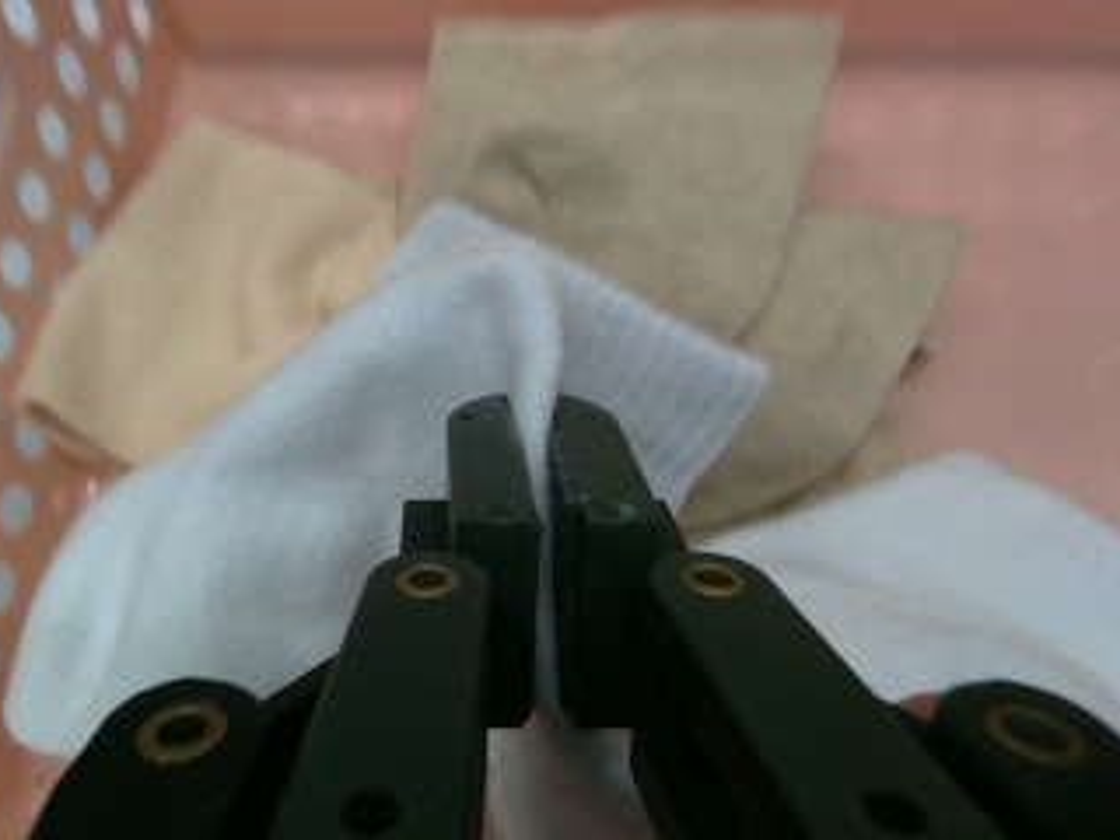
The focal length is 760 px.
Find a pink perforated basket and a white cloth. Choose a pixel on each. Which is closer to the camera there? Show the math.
Pink perforated basket: pixel (1020, 113), depth ~ 17.6 cm
White cloth: pixel (215, 558), depth ~ 11.0 cm
Compare the depths: 11.0 < 17.6
Closer: white cloth
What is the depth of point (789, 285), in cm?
13.4
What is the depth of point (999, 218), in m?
0.169
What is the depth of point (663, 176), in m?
0.127
